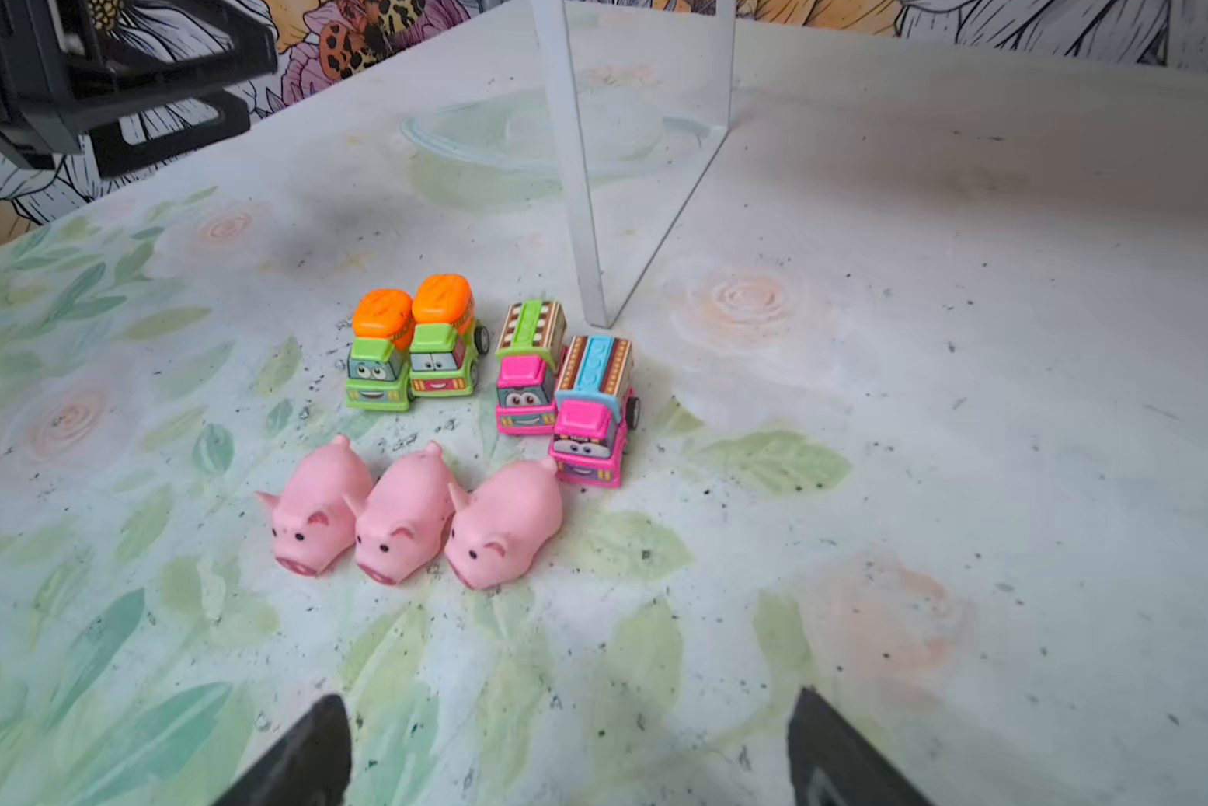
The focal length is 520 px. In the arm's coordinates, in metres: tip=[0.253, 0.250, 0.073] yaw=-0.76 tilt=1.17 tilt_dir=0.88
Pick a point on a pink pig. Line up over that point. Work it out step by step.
Pink pig: pixel (331, 476)
Going straight down, the gripper lands at: (606, 784)
Gap right in the picture ≈ -0.098 m
Gap up in the picture ≈ 0.093 m
Picture right, in the arm's axes = (cos(yaw), sin(yaw)) = (cos(-0.76), sin(-0.76)) = (0.725, -0.689)
Picture up, in the arm's axes = (-sin(yaw), cos(yaw)) = (0.689, 0.725)
Move = gap right × picture right + gap up × picture up = -0.098 × (0.725, -0.689) + 0.093 × (0.689, 0.725) = (-0.007, 0.135) m
New position = tip + move = (0.253, 0.250) + (-0.007, 0.135) = (0.246, 0.385) m
Length of the move = √((-0.007)² + 0.135²) = 0.135 m
Lined up already (within 0.02 m)? 0.135 ≥ 0.02, so no
